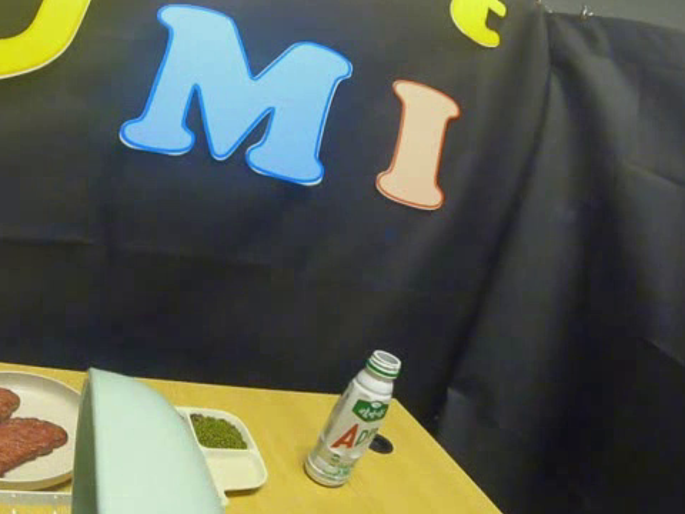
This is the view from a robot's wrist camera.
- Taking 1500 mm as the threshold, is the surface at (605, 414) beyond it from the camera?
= no
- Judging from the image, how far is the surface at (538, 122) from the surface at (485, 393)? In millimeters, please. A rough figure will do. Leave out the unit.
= 830
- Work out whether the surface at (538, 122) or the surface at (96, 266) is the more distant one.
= surface at (538, 122)
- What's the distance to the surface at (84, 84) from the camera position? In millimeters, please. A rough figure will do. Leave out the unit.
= 574
